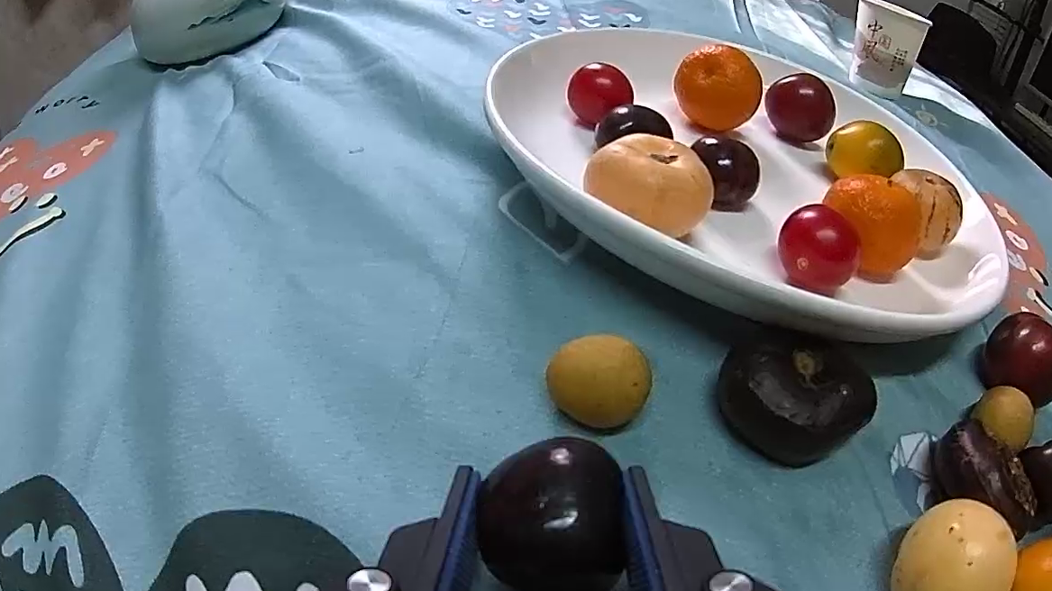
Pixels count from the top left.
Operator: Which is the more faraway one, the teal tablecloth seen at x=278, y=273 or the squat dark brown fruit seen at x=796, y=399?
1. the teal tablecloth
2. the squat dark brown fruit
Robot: 1
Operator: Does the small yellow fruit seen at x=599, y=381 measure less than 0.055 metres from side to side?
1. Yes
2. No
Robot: 1
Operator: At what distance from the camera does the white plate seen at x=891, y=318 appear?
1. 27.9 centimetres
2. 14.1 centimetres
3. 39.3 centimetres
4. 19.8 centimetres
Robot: 2
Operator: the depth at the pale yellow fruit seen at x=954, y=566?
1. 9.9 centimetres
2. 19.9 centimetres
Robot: 1
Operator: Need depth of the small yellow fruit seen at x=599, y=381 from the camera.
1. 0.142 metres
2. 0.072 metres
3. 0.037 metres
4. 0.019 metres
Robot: 1
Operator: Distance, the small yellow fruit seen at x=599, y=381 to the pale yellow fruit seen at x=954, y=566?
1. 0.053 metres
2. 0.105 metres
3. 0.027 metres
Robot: 2
